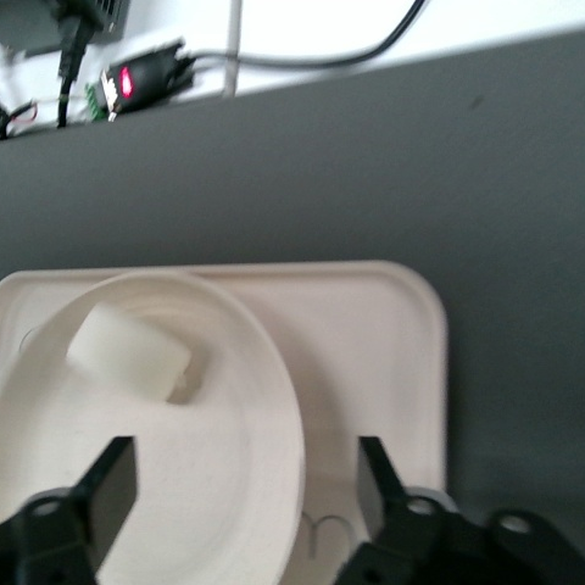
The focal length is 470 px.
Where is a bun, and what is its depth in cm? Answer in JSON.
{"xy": [129, 355], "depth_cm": 28.0}
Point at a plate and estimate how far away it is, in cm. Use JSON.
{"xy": [59, 425], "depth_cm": 29.9}
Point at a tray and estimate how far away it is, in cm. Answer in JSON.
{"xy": [363, 329], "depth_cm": 24.2}
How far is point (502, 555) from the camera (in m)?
0.095
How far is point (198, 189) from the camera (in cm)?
30.5
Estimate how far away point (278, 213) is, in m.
0.279
